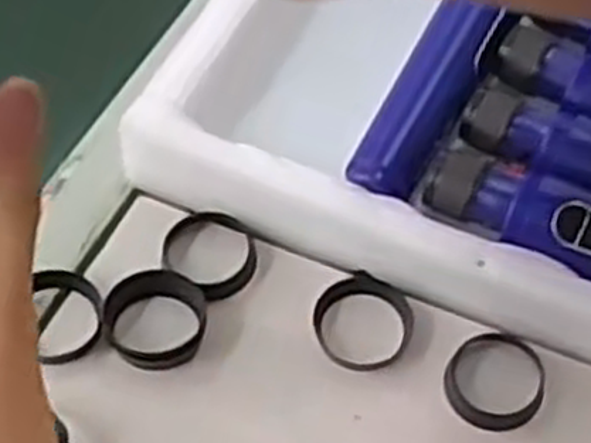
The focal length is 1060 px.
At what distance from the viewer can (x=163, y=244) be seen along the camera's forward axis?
19.22 inches

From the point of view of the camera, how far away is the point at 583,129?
1.569 feet

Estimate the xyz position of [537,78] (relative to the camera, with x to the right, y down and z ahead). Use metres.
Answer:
(0.117, -0.068, 0.513)

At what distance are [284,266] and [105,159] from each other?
10.5 centimetres

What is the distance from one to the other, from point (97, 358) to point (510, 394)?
0.588 feet

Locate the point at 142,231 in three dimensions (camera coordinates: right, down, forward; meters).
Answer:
(-0.070, 0.005, 0.494)

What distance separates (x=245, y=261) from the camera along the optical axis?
488 mm

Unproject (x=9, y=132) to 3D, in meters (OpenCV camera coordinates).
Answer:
(-0.063, -0.019, 0.242)

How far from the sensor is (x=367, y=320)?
18.77 inches

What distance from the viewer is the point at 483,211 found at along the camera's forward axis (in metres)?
0.466

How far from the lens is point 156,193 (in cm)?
51.1

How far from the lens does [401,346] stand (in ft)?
1.538

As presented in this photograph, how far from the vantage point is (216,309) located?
0.476 meters

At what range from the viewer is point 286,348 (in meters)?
0.465

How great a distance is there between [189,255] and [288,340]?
6.2 centimetres
